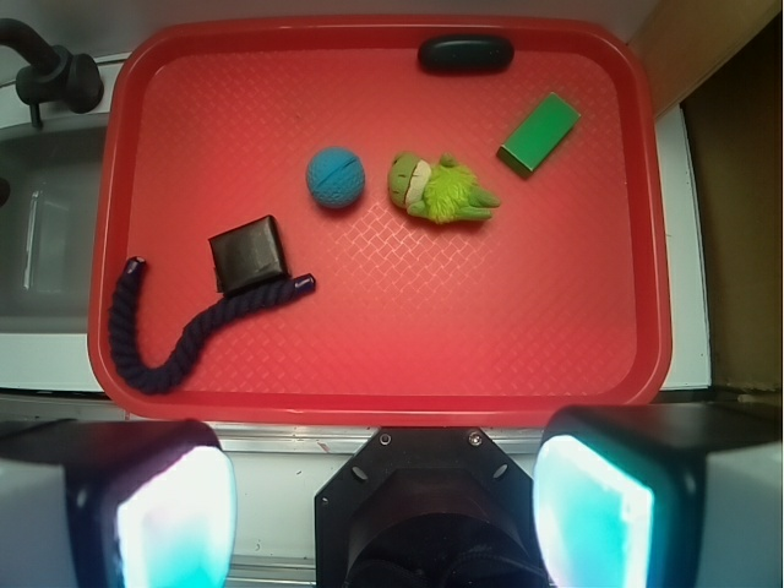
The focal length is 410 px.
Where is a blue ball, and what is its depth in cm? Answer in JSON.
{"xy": [336, 177], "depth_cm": 27.9}
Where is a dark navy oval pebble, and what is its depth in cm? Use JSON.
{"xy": [466, 53], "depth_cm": 29.9}
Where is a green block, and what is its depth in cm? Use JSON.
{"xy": [539, 131], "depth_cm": 29.8}
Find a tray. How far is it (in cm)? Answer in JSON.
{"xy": [658, 246], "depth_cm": 28.5}
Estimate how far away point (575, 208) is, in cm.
30.4
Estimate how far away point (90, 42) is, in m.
0.317
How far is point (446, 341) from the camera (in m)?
0.296
